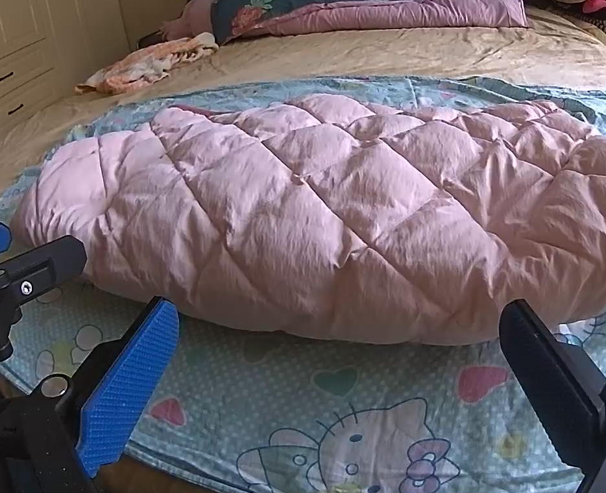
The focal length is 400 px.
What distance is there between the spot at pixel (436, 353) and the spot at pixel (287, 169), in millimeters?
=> 171 millimeters
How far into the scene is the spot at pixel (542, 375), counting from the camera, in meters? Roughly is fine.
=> 0.08 meters
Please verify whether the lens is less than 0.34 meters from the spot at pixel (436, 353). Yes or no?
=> yes
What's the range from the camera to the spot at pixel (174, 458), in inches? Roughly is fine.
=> 10 inches
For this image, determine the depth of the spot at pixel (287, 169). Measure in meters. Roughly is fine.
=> 0.29 meters
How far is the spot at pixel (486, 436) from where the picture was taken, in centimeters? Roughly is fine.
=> 21 centimeters
